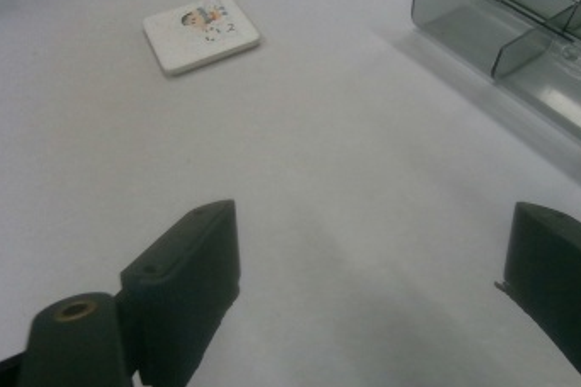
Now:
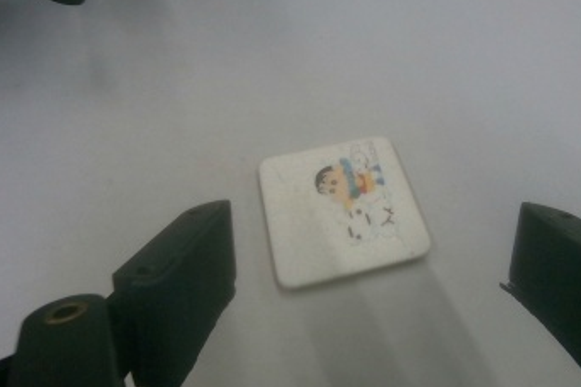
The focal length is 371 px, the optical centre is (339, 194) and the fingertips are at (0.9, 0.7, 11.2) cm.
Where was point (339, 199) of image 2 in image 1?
[198, 25]
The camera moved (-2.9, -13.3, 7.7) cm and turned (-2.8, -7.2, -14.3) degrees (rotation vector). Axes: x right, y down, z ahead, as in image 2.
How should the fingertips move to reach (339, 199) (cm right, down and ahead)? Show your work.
Same point in image 1: (198, 25)
Lens distortion: small
With the camera's turn undone = (198, 25) rotated by (2.8, 7.2, 14.3) degrees = (293, -15)
Disparity in y = -15 - 199 = -214 px
Pixels from centre = -15 - 194 = -209 px
Depth = (focal length * move down - pixels from centre * move ahead) / disparity = (371 * (-13.3) - (-209) * 7.7) / (-214) = (-4934.3 - (-1609.3)) / (-214) = -3325 / (-214) = 15.5 cm
Right of the camera = (x - centre x) * depth / focal length = (339 - 339) * 15.5 / 371 = 0.0 cm
Down from the camera = (y - centre y) * depth / focal length = (199 - 194) * 15.5 / 371 = 0.2 cm
Offset = (right, down, depth) - fingertips = (0.0, 0.2, 15.5) - (0.9, 0.7, 11.2) = (-0.9, -0.5, 4.3) cm
Would closing now pinch that exact spot? no
